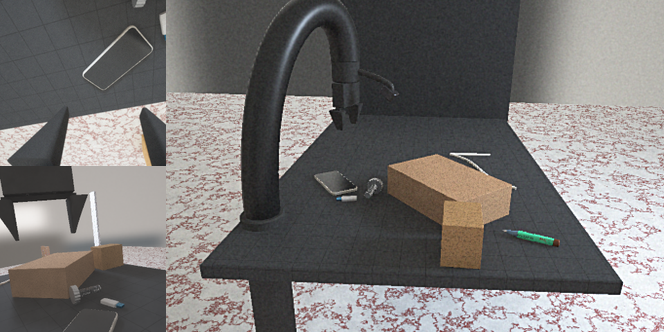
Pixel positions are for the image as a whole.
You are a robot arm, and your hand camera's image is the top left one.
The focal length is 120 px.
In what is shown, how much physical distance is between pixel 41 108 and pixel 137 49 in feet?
0.939

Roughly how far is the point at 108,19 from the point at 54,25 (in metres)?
0.093

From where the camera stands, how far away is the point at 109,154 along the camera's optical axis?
1.988 metres

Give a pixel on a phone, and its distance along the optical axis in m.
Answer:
(118, 58), 0.237 m

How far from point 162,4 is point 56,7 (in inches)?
6.57

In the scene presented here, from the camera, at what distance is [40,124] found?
5.059 feet

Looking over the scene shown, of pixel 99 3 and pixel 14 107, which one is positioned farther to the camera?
pixel 14 107

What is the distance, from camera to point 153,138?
0.300 ft

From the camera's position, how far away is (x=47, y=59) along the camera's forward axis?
262 millimetres

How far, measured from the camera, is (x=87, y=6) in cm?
19.7

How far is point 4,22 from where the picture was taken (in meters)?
0.226

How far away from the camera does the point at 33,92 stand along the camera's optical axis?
32.4 cm

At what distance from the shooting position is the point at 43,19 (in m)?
0.216

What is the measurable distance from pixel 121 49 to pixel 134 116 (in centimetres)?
131.6

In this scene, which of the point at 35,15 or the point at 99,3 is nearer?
the point at 99,3

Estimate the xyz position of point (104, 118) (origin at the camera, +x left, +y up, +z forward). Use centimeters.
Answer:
(-25.1, -41.3, 140.9)

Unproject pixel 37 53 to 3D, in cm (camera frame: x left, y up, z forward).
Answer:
(8.7, 5.8, 25.5)
